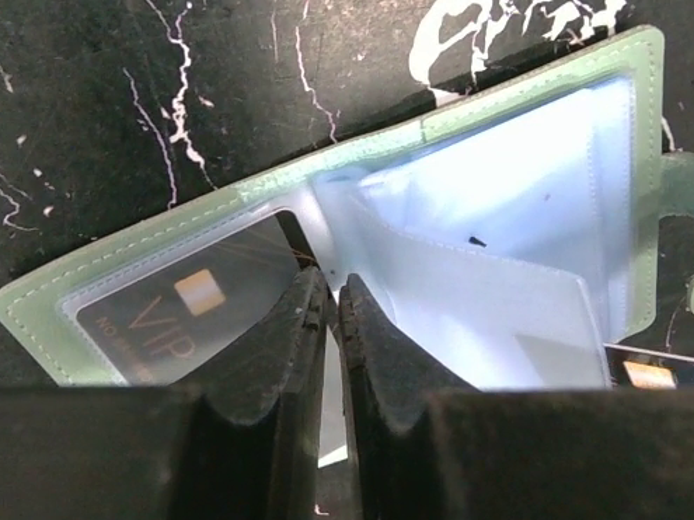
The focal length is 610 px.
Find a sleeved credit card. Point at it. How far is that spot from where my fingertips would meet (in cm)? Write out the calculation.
Where the fingertips would meet: pixel (329, 280), depth ≈ 14.9 cm
Sleeved credit card: pixel (177, 307), depth ≈ 14.5 cm
Forward = object depth − fingertip depth = 14.5 − 14.9 = -0.4 cm
Right of the fingertips ≈ -3.7 cm
Down from the fingertips ≈ 0.6 cm
Total distance = √(forward² + right² + down²) = √((-0.4)² + (-3.7)² + 0.6²) = 3.8 cm
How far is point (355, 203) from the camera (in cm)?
13.7
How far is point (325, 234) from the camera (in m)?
0.143
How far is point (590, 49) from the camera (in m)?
0.138
